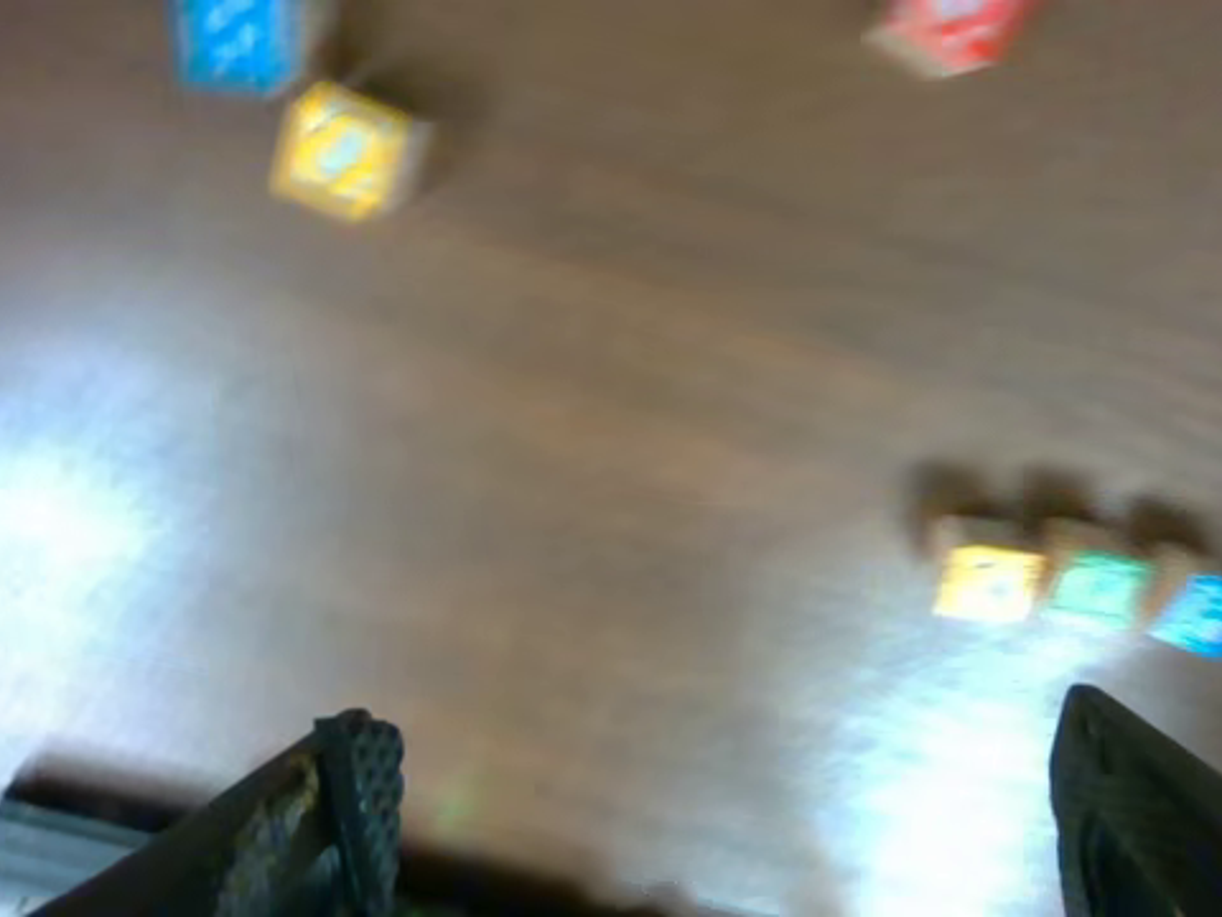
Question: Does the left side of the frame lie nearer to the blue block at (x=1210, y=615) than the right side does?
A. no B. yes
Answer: A

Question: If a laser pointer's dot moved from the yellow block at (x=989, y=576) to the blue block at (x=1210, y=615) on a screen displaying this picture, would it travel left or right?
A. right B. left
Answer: A

